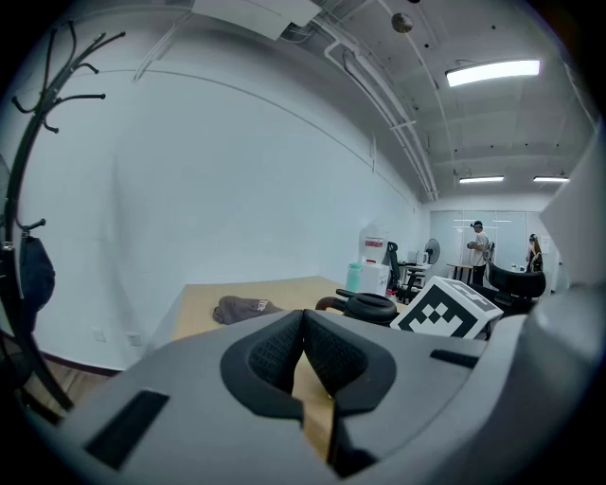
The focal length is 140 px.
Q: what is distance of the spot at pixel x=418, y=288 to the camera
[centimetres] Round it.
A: 178 cm
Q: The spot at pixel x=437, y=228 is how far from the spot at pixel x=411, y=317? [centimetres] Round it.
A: 523 cm
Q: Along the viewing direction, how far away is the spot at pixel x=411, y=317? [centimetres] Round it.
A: 11 cm
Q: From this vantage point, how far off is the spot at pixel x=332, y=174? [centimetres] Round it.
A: 136 cm
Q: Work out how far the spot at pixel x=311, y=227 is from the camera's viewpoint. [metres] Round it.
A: 1.22 m
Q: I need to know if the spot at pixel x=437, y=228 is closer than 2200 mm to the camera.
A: No
